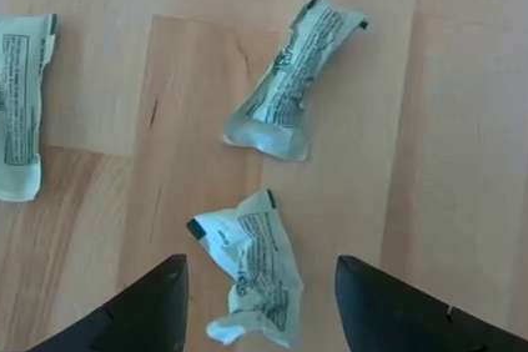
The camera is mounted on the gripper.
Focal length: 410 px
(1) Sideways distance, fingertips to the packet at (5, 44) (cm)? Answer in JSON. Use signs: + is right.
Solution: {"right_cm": -8.5}
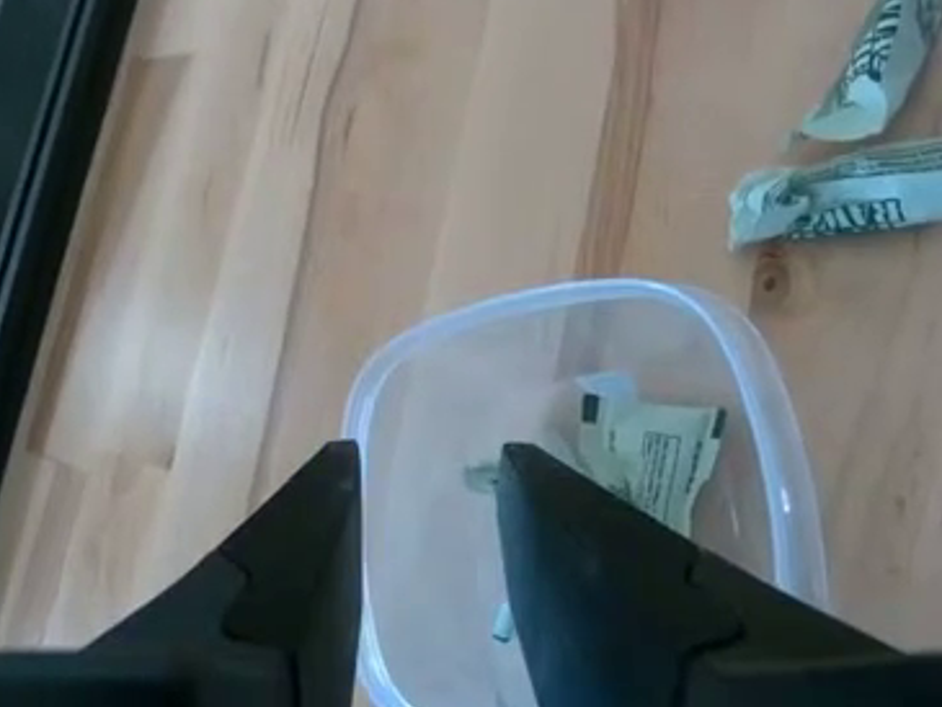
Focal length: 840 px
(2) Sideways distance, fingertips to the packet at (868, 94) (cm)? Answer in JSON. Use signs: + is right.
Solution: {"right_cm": 9.7}
